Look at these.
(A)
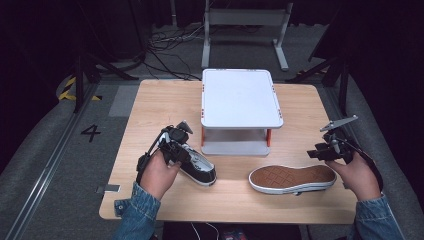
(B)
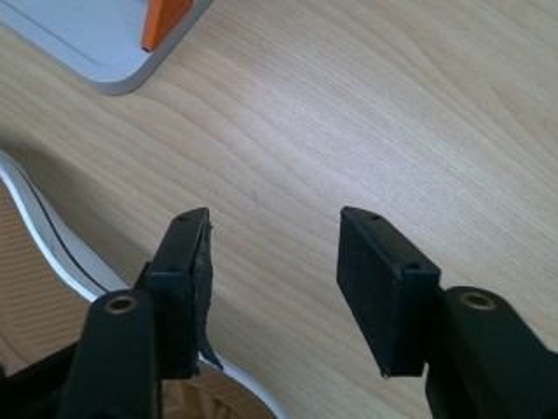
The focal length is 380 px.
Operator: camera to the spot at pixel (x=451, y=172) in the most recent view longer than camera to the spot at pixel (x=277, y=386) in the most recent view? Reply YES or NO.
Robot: YES
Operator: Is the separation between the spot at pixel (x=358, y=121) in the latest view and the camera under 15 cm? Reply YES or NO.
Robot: NO
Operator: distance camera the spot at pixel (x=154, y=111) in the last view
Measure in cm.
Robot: From the lens, the spot at pixel (x=154, y=111) in the last view is about 20.4 cm away.
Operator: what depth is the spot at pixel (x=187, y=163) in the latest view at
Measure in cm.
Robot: The spot at pixel (x=187, y=163) in the latest view sits 20.1 cm from the camera.
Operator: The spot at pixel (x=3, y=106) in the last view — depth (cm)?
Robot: The spot at pixel (x=3, y=106) in the last view appears at a camera distance of 19.4 cm.
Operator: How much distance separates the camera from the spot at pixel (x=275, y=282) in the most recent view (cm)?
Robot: Along the camera's viewing axis, the spot at pixel (x=275, y=282) in the most recent view is 19.5 cm out.
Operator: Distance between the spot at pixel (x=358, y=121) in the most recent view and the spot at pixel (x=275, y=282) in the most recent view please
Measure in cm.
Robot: The distance of the spot at pixel (x=358, y=121) in the most recent view from the spot at pixel (x=275, y=282) in the most recent view is about 10.1 cm.
